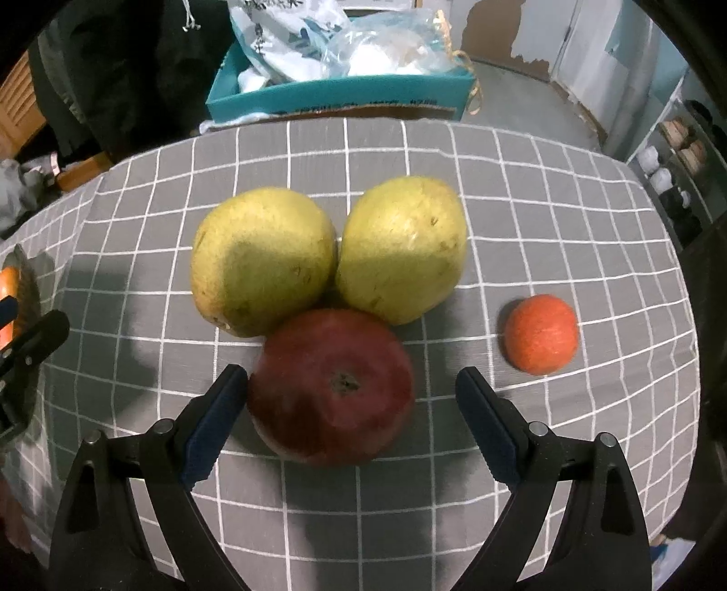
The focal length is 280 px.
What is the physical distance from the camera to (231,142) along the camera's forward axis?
17.6cm

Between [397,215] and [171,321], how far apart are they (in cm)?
15.0

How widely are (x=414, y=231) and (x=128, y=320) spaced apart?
0.190 metres

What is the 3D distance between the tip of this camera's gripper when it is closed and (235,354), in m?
0.071

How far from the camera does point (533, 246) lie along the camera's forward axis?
0.168 m

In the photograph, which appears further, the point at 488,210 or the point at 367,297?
the point at 488,210

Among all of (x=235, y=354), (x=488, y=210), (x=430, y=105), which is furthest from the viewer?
(x=430, y=105)

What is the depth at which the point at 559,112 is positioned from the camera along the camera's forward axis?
83.1cm

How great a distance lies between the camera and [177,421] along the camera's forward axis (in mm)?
69

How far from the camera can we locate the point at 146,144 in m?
0.502

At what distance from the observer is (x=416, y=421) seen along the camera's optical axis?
0.138 m

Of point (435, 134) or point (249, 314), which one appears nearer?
point (249, 314)

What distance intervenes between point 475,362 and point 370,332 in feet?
0.267

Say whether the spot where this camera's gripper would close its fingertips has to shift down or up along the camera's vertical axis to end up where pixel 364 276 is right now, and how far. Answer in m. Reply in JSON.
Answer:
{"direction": "up", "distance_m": 0.044}

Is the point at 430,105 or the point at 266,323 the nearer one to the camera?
the point at 266,323

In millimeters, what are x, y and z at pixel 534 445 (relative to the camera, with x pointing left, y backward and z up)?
(-53, -60, -44)

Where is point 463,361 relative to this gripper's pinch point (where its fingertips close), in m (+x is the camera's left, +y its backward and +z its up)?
(-0.063, -0.019, -0.002)

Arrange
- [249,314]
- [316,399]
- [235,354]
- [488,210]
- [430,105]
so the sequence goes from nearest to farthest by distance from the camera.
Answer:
1. [316,399]
2. [249,314]
3. [235,354]
4. [488,210]
5. [430,105]

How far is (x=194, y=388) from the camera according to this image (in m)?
0.141

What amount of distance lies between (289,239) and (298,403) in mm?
63

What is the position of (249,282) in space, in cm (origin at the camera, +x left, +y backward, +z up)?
(4.0, -10.5, 0.4)

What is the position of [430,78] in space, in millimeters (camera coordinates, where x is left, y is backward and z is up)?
(-96, -259, 264)

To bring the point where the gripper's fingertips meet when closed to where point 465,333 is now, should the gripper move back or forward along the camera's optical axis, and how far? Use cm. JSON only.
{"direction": "forward", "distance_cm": 2.4}

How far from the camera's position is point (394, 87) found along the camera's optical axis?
0.271 metres

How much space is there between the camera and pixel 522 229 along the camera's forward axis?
171 mm

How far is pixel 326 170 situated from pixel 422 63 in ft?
0.884

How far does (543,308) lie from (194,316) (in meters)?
0.200
